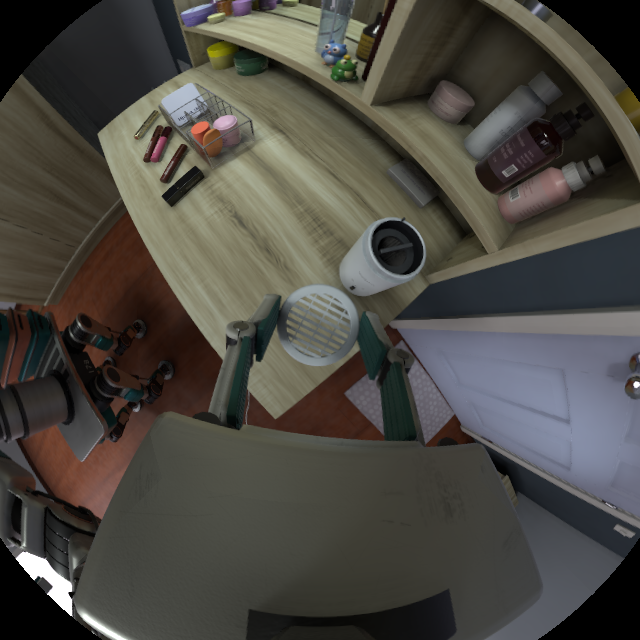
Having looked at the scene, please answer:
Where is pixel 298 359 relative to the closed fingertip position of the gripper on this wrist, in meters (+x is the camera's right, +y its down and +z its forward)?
(-0.017, 0.027, 0.011)

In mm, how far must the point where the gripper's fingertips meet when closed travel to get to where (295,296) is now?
30

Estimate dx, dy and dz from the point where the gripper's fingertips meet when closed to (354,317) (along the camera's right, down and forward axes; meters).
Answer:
(0.027, -0.007, 0.011)

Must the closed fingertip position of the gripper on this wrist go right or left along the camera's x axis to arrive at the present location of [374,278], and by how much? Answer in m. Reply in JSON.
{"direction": "right", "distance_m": 0.052}

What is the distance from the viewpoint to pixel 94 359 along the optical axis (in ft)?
2.975

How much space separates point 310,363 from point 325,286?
6.2cm

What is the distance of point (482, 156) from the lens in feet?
0.562

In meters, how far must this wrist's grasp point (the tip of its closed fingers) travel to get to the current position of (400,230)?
0.138

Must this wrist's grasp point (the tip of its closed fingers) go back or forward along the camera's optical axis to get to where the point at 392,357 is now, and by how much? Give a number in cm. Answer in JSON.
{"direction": "back", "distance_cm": 4.4}

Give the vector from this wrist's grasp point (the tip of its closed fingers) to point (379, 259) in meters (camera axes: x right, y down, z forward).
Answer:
(0.056, -0.062, 0.038)

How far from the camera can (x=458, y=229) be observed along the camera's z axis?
0.342 metres

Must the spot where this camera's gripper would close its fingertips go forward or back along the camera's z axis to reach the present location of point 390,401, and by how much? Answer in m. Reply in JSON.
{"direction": "back", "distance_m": 0.063}

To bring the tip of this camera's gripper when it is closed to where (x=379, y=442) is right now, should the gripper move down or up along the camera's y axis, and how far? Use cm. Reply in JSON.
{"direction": "down", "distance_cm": 3.0}

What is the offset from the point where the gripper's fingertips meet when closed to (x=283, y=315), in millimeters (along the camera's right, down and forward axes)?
(-28, -8, 7)

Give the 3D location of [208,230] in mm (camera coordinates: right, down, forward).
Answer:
(-161, -129, 294)

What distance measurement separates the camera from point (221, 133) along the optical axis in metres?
0.256

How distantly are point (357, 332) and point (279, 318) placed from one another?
0.206 ft

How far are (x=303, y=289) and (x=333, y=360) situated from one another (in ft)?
0.201

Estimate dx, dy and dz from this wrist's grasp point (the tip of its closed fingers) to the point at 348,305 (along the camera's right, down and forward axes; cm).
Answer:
(2.2, -1.6, 1.0)

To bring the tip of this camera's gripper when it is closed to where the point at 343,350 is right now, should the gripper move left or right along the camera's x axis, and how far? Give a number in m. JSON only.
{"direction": "right", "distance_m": 0.019}
